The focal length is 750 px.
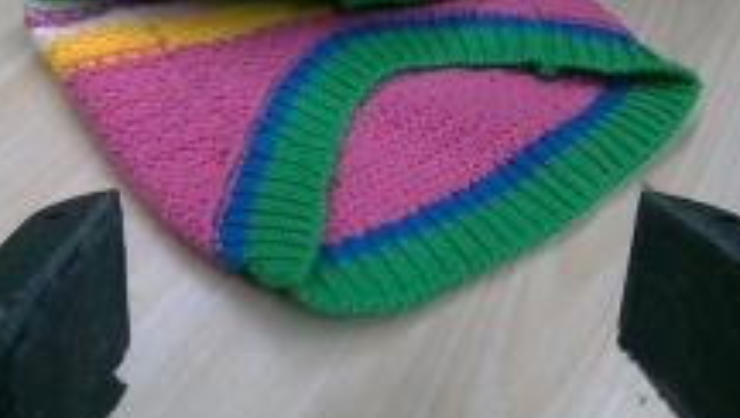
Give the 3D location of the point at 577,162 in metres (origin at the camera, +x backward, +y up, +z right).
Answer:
(-0.208, 0.013, 0.056)

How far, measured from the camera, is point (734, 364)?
0.083m

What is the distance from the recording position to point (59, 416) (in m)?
0.077

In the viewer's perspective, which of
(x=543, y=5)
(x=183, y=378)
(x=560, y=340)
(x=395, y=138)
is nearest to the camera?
(x=183, y=378)

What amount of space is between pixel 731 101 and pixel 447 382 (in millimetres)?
143

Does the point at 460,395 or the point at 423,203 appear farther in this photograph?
the point at 423,203

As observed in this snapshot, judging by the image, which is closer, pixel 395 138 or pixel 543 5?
pixel 395 138

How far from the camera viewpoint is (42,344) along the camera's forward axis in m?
0.072

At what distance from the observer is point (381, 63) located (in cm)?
21.5

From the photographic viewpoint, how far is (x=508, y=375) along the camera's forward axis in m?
0.171

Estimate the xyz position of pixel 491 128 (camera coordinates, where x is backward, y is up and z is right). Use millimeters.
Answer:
(-211, 23, 33)

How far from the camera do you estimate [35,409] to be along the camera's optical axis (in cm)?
7.1

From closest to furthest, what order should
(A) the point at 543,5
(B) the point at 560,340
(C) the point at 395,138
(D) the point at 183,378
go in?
(D) the point at 183,378, (B) the point at 560,340, (C) the point at 395,138, (A) the point at 543,5

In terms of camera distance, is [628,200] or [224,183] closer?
[224,183]

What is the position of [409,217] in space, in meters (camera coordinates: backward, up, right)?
(-0.189, -0.002, 0.009)

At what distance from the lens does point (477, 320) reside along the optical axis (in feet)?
0.584

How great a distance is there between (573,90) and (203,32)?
111mm

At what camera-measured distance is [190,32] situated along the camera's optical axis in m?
0.210

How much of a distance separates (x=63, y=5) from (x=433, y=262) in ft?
0.422

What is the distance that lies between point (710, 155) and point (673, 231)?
0.485 feet

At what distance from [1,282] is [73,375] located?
14 mm

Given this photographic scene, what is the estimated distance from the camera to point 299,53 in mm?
212
